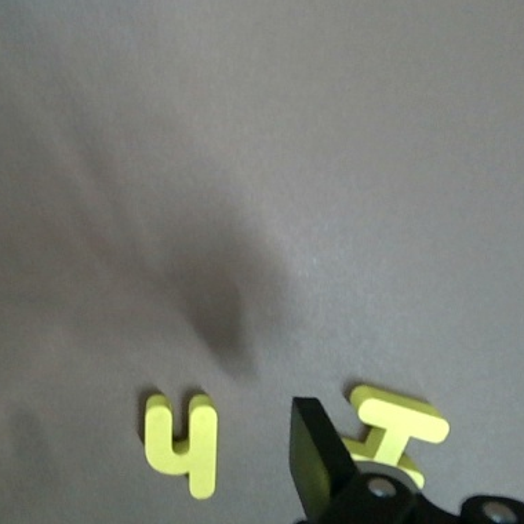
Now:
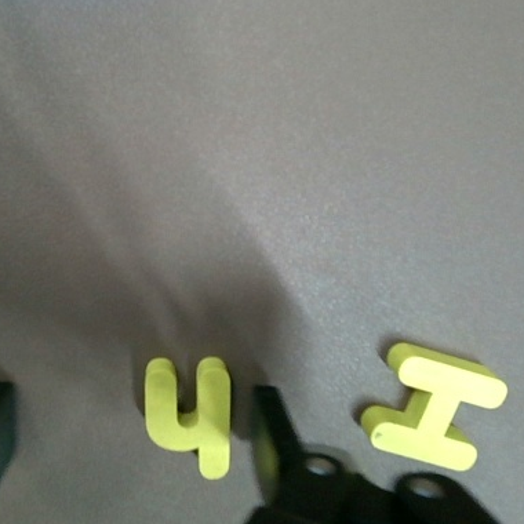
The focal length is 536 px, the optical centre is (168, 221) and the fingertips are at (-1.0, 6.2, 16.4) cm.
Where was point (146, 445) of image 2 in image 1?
[144, 469]
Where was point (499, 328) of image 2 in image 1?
[446, 375]
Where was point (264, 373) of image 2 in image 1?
[243, 408]
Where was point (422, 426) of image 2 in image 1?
[377, 457]
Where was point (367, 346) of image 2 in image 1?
[333, 388]
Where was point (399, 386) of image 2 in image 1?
[359, 423]
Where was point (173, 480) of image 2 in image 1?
[167, 499]
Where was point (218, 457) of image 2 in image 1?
[206, 480]
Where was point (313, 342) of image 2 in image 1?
[287, 382]
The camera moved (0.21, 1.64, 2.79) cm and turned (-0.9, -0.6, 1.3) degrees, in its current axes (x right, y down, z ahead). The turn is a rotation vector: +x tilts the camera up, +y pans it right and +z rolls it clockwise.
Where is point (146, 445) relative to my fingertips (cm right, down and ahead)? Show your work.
Same point in image 1: (144, 469)
Lens distortion: small, but the parallax is too slight for a reliable depth
Depth by eye ≈ 15.3 cm
Right of the camera = (x − centre x) × depth / focal length = (146 − 168) × 15.3 / 536 = -0.6 cm
Down from the camera = (y − centre y) × depth / focal length = (445 − 221) × 15.3 / 536 = 6.4 cm
From the fingertips = (right, down, depth) − fingertips = (-0.6, 6.4, 15.3) − (-1.0, 6.2, 16.4) = (0.4, 0.2, -1.1) cm
If I closed now, would that point be between the fingertips? yes
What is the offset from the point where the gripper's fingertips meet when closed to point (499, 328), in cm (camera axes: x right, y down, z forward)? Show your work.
Same point in image 1: (446, 375)
Lens distortion: small
Corrected for the turn = (446, 375) rotated by (0.9, 0.6, -1.3) degrees = (455, 360)
Shift in x = 455 − 499 = -44 px
Pixels from centre = 455 − 168 = 287 px
Depth = (focal length × move right − pixels from centre × move ahead) / shift = (536 × 0.21 − 287 × 2.79) / (-44) = (112.56 − 800.73) / (-44) = -688.17 / (-44) = 15.6 cm
Right of the camera ≈ 9.8 cm
Down from the camera ≈ 3.2 cm
From the fingertips = (right, down, depth) − fingertips = (9.8, 3.2, 15.6) − (-1.0, 6.2, 16.4) = (10.8, -3.0, -0.8) cm
If I closed now, would that point be between the fingertips? no
